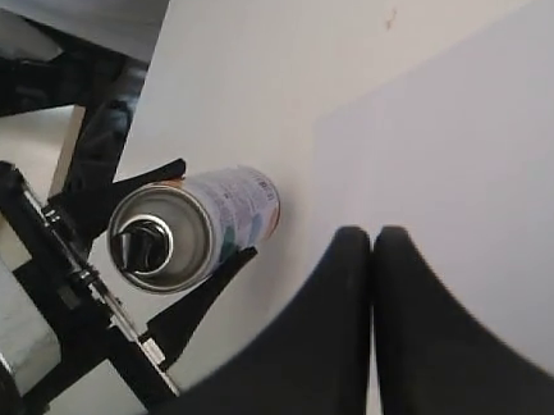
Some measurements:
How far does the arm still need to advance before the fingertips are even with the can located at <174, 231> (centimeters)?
17.5 cm

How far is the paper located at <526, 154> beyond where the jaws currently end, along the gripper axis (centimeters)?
19.6 cm

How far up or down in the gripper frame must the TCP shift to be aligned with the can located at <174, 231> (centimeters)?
8.0 cm down

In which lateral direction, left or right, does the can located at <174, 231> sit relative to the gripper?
Left

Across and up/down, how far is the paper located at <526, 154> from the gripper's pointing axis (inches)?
3.3 in right, 1.9 in down

